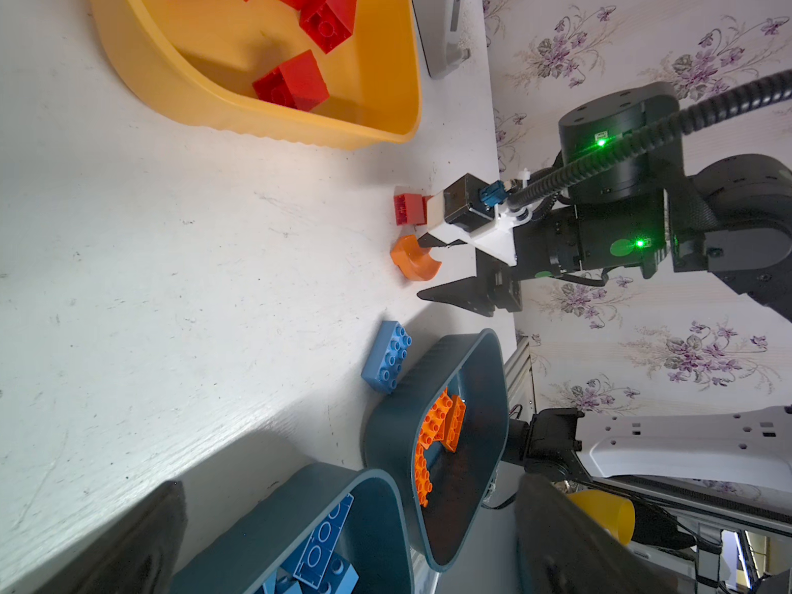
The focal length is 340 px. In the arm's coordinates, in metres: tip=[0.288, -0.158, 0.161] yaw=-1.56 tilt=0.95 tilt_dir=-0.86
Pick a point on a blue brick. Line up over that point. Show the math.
Blue brick: pixel (383, 365)
Spot straight below the gripper: (155, 413)
Gap right in the image ≈ 0.198 m
Gap up in the image ≈ 0.014 m
Image right, in the arm's axes = (cos(yaw), sin(yaw)) = (cos(-1.56), sin(-1.56)) = (0.011, -1.000)
Image up, in the arm's axes = (-sin(yaw), cos(yaw)) = (1.000, 0.011)
Move = gap right × image right + gap up × image up = 0.198 × (0.011, -1.000) + 0.014 × (1.000, 0.011) = (0.016, -0.198) m
Goal = tip + move = (0.288, -0.158) + (0.016, -0.198) = (0.304, -0.356) m
Length of the move = √(0.016² + (-0.198)²) = 0.199 m
Lined up already (within 0.02 m)? 0.199 ≥ 0.02, so no
